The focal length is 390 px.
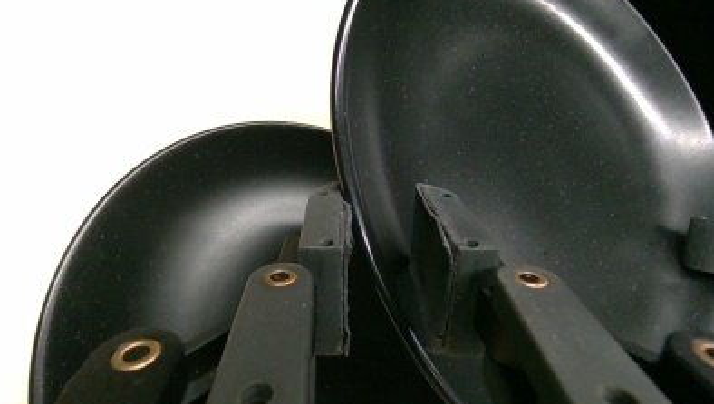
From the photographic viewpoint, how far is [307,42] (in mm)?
332

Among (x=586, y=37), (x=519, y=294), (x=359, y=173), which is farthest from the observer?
(x=586, y=37)

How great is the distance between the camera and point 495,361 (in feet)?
0.230

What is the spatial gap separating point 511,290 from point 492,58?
0.142m

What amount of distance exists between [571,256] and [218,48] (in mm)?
256

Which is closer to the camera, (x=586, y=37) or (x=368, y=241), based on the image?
(x=368, y=241)

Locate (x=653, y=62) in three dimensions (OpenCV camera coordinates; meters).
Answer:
(0.153, -0.072, 0.204)

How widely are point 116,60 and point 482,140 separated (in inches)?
8.40

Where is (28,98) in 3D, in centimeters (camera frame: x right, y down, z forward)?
(-16.4, -5.2, 19.1)

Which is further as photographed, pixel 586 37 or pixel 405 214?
pixel 586 37

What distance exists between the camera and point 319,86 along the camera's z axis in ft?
1.008

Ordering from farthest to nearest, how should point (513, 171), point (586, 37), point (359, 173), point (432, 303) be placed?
point (586, 37) → point (513, 171) → point (359, 173) → point (432, 303)

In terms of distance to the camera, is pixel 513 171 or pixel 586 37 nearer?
pixel 513 171

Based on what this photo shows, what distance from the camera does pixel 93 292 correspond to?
13.4 cm

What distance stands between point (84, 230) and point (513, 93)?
7.26 inches

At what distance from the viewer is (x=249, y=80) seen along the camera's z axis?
0.896 feet

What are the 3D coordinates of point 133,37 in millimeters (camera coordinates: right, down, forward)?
(-142, -105, 244)

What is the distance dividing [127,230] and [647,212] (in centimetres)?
23.1

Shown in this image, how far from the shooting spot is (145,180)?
0.161m

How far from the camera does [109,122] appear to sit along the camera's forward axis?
0.672ft

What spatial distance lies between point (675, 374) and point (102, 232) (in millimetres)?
164

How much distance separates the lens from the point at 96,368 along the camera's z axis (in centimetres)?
5.2

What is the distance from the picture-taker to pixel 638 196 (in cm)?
19.0
